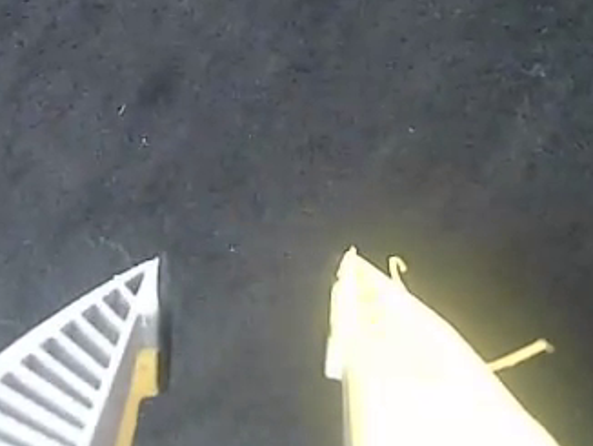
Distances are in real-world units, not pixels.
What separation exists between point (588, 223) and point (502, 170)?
24 millimetres

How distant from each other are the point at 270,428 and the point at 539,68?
0.378 ft

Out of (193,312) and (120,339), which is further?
(193,312)

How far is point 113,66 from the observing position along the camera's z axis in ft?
0.725

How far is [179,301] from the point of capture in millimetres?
219

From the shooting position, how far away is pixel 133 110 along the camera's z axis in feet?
0.723

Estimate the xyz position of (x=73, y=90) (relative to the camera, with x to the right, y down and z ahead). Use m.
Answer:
(-0.061, -0.036, 0.222)

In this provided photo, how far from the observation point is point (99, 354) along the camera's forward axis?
0.104 m

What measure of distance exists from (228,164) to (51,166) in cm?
4.8

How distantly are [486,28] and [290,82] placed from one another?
0.174 ft

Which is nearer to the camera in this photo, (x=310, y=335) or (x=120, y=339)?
(x=120, y=339)

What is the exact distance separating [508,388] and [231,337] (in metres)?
0.070

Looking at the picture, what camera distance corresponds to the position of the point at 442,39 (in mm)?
216

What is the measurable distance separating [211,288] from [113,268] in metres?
0.027

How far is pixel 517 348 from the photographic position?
21.4 centimetres

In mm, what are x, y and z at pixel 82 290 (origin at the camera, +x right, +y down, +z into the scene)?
(-57, 18, 220)

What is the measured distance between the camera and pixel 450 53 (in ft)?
0.708

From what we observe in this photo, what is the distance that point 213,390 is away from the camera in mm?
217

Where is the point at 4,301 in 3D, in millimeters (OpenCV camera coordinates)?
(-79, 21, 221)

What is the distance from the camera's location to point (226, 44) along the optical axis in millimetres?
219

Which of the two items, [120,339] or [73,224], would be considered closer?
[120,339]
